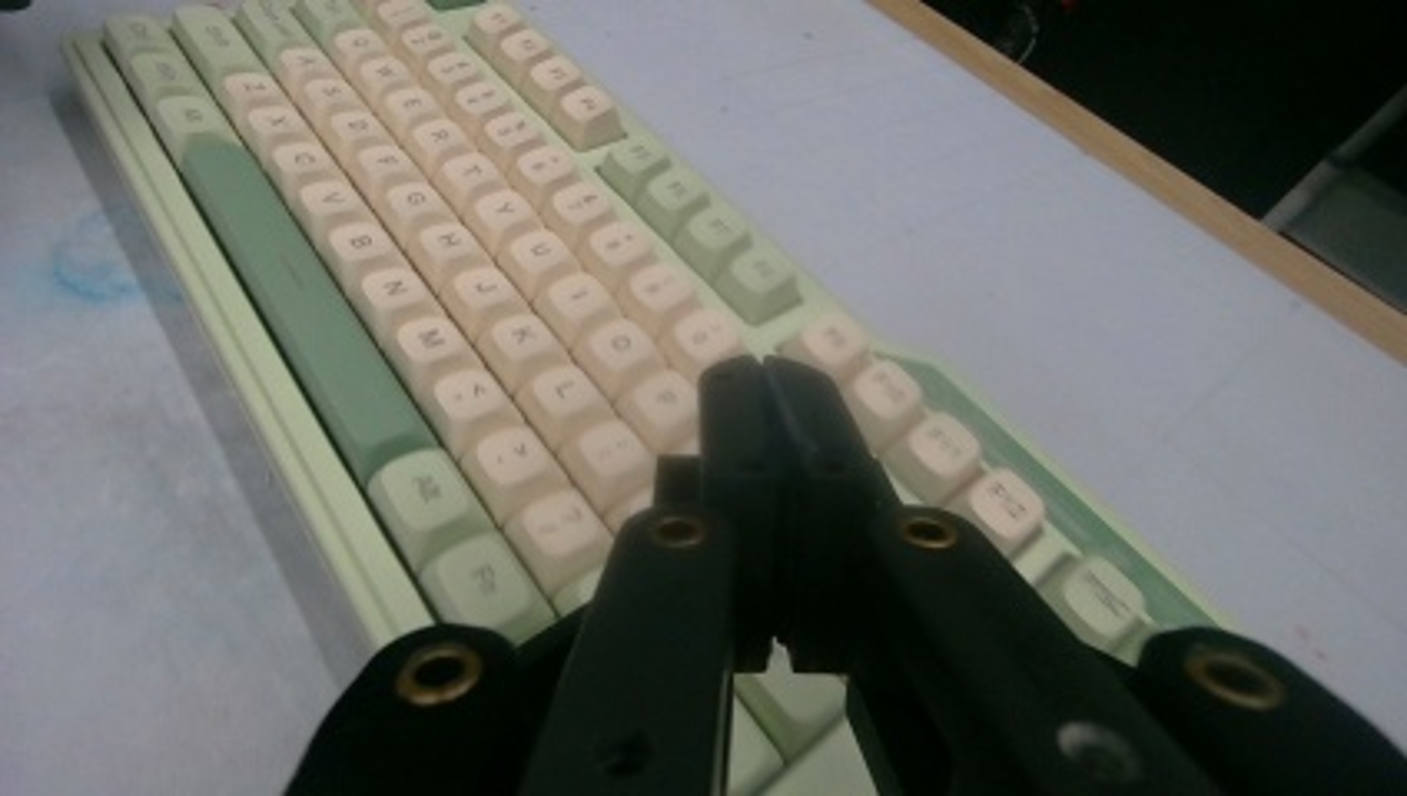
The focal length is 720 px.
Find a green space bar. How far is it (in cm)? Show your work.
Position in the image: (373, 422)
Opposite edges: (268, 323), (332, 282)
Size in the image = √((332 - 268)² + (323 - 282)²) = 76 px
True size ≈ 1.7 cm
Distance = focal length × true size / size in the image = 720 × 1.7 / 76 = 16.1 cm
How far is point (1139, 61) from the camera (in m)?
1.520
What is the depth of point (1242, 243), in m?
0.372
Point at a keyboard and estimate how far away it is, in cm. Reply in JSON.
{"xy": [476, 273], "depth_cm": 18.3}
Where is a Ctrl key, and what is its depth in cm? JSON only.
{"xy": [482, 588], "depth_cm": 13.5}
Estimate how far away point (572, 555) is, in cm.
14.2
